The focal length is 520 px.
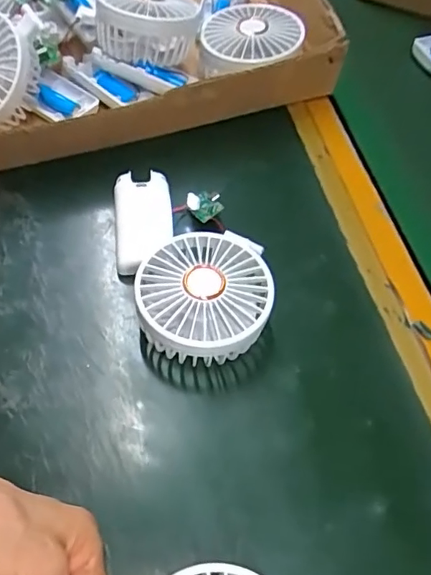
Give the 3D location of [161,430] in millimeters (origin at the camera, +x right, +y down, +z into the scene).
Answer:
(-35, 92, 318)

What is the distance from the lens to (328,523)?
0.292 m

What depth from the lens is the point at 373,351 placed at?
37.0 centimetres

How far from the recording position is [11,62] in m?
0.418

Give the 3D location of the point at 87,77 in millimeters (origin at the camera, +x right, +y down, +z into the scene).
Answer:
(-119, -186, 483)

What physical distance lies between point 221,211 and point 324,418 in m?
0.176

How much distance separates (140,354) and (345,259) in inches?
6.87

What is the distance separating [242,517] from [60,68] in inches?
16.45

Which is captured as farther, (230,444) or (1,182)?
(1,182)

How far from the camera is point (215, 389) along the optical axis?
344 millimetres

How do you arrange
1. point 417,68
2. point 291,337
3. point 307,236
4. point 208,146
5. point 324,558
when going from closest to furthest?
point 324,558 → point 291,337 → point 307,236 → point 208,146 → point 417,68

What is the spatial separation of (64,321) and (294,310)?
0.534 feet

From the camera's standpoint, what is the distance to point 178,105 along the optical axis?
445 millimetres

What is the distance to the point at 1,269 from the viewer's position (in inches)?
14.90

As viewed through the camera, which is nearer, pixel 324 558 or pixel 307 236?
pixel 324 558

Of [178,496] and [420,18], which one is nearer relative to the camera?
[178,496]

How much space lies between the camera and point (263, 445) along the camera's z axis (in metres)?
0.315

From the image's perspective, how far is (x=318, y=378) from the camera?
354 mm

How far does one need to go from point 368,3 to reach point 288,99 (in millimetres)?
240

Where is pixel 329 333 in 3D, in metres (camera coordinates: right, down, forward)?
(0.077, 0.035, 0.376)

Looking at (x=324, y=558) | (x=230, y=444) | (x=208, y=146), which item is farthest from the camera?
(x=208, y=146)

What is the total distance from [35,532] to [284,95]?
1.347 feet

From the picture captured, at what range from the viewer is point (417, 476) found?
12.39 inches
